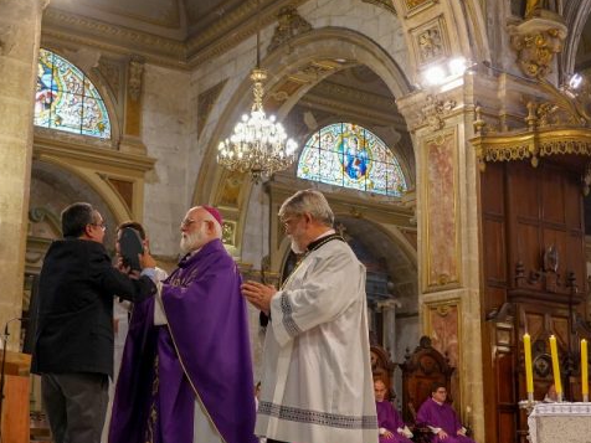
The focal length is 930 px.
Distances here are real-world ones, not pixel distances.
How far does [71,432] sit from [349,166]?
16260 mm

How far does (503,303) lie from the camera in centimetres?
1196

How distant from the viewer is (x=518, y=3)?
13.0 meters

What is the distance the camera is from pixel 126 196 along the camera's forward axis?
17.2 m

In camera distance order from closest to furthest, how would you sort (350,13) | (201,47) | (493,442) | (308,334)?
1. (308,334)
2. (493,442)
3. (350,13)
4. (201,47)

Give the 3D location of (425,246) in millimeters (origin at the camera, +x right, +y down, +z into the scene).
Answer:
(1689, 328, 12496)

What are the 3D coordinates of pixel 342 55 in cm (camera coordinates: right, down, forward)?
(75, -272, 1551)

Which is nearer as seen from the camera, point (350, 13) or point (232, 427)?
point (232, 427)

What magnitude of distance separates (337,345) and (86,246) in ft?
3.96

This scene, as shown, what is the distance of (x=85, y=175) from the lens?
16.7 metres

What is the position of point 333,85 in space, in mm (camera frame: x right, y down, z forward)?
(757, -2780, 19274)

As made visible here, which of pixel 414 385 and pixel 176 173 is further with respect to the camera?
pixel 176 173

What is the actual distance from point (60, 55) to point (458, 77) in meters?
8.17

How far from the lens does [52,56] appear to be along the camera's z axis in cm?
1707

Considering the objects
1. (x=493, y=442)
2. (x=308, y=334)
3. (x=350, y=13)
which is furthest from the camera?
(x=350, y=13)

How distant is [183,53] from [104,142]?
8.35ft

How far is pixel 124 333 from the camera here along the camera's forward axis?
4827 millimetres

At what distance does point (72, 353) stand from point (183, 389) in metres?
0.54

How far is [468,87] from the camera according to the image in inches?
476

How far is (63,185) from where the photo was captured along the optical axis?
1709cm

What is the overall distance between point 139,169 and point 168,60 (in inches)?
94.6

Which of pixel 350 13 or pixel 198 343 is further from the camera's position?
pixel 350 13

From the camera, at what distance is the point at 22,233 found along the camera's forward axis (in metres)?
8.06
